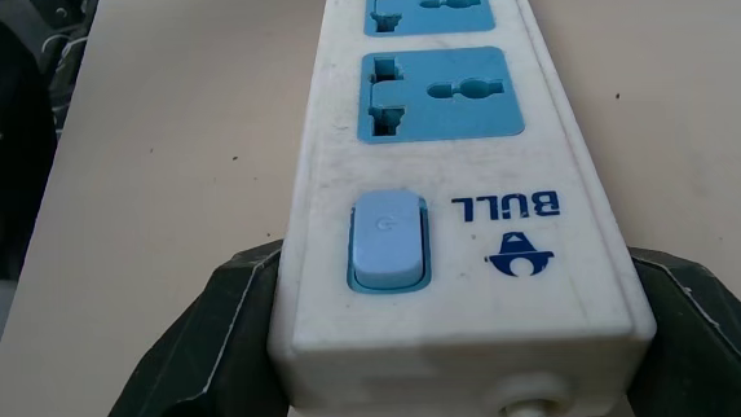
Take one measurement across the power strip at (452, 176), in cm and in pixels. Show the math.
Real size ≈ 5.7 cm
Opposite edges: (285, 242), (577, 128)
Size in pixels = √((577 − 285)² + (242 − 128)²) = 313 px
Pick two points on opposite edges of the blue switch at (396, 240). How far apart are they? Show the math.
Real size ≈ 1.1 cm
Opposite edges: (352, 240), (423, 240)
Size in pixels = 423 − 352 = 71 px
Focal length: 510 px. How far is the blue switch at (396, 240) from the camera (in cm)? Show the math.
Distance from the camera = focal length × real size ÷ size in pixels = 510 × 1.1 ÷ 71 = 7.9 cm
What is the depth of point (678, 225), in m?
0.123
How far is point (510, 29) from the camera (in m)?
0.124
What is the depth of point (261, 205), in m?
0.142
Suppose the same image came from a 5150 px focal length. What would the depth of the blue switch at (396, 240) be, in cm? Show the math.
Distance from the camera = focal length × real size ÷ size in pixels = 5150 × 1.1 ÷ 71 = 79.8 cm
